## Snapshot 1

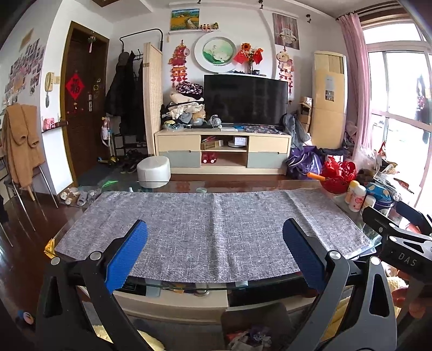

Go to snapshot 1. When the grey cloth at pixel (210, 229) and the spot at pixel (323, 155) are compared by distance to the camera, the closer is the grey cloth at pixel (210, 229).
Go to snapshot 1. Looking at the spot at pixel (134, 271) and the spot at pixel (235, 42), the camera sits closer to the spot at pixel (134, 271).
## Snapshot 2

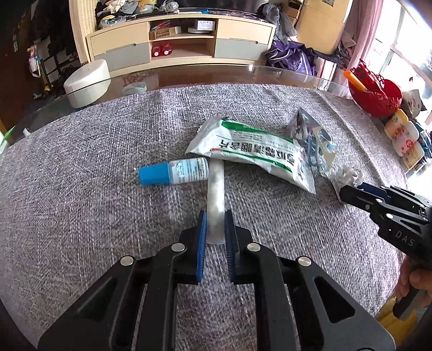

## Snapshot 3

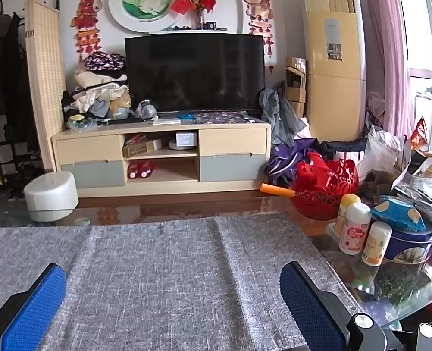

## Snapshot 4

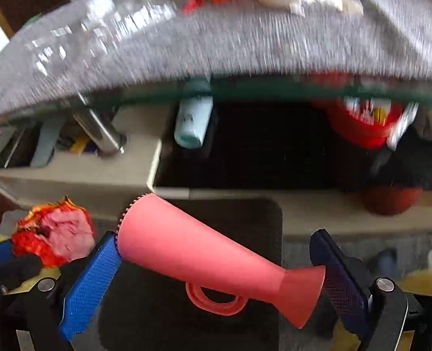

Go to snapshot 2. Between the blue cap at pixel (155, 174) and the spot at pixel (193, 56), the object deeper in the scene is the spot at pixel (193, 56).
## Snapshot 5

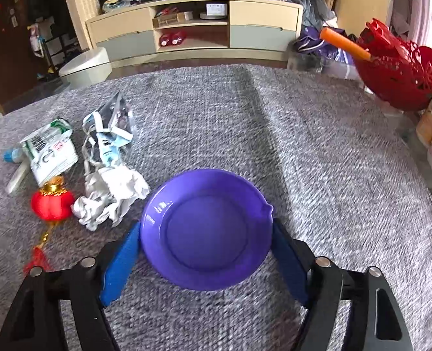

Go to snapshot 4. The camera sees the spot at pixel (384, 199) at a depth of 1 ft.
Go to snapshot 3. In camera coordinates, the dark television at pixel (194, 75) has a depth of 6 ft.
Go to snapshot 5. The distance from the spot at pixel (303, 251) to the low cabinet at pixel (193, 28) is 5 ft.
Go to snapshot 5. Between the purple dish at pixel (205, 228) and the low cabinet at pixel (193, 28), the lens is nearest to the purple dish.
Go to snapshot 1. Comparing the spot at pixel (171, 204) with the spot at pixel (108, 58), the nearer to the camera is the spot at pixel (171, 204).
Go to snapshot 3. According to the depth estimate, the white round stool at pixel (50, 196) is 4 ft from the camera.
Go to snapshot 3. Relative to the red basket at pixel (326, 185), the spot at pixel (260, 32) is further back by 4 ft.
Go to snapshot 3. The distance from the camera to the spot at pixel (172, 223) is 2 ft.
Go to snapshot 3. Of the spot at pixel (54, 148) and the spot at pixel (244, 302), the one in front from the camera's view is the spot at pixel (244, 302).
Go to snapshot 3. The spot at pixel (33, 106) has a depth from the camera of 4 ft.
